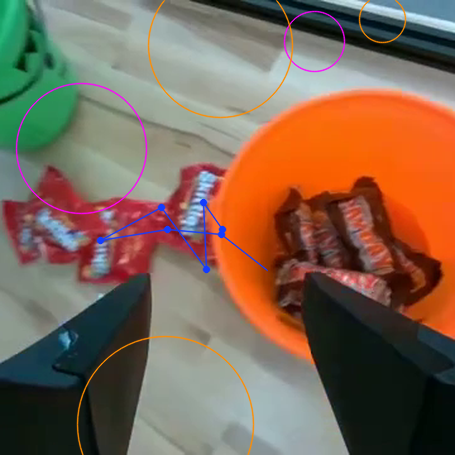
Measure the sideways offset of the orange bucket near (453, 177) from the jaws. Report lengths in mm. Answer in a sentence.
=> Laterally, the orange bucket near (453, 177) lies away from the gripper tips by 129 mm right.
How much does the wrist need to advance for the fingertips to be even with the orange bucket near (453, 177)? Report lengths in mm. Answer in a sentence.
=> The orange bucket near (453, 177) lies ahead of the gripper tips, along the gripper axis, by 122 mm.
